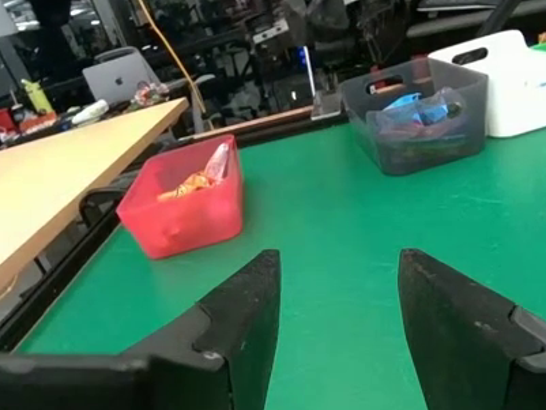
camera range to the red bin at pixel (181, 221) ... 18.3 inches
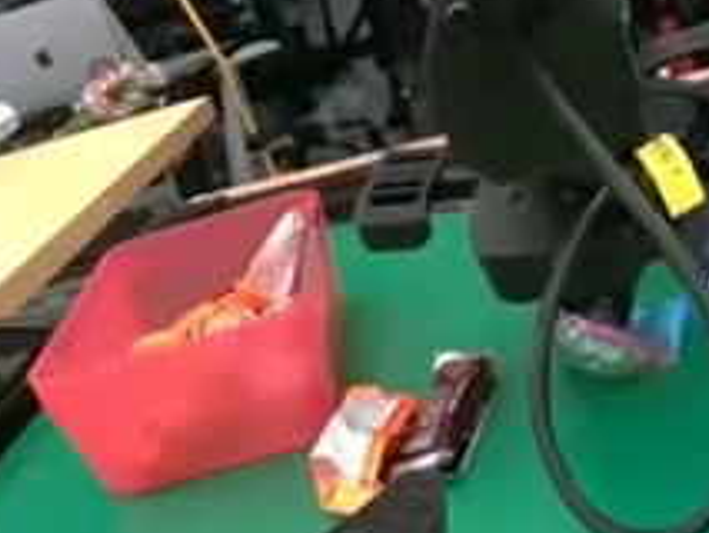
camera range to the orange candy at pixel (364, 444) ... 16.6 inches
